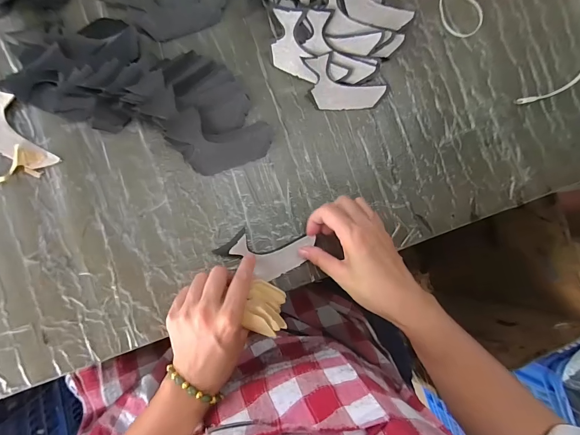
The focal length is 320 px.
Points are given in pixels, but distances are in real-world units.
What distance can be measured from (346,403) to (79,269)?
0.296m

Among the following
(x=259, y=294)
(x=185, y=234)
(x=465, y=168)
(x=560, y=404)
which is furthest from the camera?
(x=560, y=404)

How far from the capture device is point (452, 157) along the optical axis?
0.418m

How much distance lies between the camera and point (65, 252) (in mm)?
330

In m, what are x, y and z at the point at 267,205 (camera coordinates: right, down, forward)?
(-0.027, -0.014, 0.375)

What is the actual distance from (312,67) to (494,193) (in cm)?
27.1

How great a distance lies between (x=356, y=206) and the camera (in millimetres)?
352

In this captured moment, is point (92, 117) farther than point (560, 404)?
No

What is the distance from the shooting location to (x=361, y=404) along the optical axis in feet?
0.814

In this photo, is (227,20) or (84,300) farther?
(227,20)

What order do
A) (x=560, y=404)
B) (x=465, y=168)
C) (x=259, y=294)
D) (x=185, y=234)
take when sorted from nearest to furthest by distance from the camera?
(x=259, y=294) < (x=185, y=234) < (x=465, y=168) < (x=560, y=404)

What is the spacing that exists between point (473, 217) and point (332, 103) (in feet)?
0.729

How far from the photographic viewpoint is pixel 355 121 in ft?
1.331

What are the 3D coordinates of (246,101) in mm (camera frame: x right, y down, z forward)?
(-52, -135, 378)

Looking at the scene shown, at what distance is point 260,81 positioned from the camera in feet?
1.276

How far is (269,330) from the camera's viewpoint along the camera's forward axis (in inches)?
12.48

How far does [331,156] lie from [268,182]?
0.269 ft

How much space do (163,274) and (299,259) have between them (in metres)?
0.154

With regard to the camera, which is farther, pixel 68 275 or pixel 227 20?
pixel 227 20

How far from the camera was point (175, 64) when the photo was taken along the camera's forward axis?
1.153ft

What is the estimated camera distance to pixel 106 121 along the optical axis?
1.127ft

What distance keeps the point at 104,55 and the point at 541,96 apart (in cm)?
53.5

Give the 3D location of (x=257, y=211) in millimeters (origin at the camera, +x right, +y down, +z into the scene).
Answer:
(-39, -7, 373)
